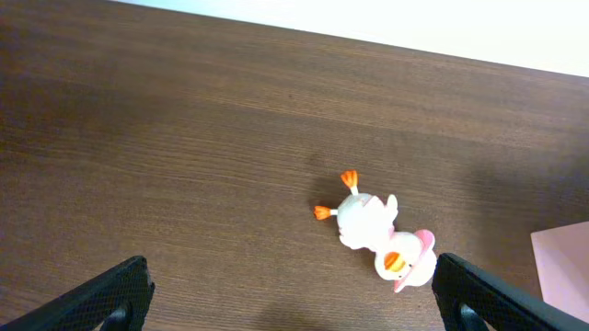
does the spot at pixel (394, 124) exceed 0.21 m in distance from the camera

yes

Guess how far the spot at pixel (144, 272) is from the lens.

0.093 m

How far away from the viewer does the spot at pixel (342, 194) sit?

0.350 m

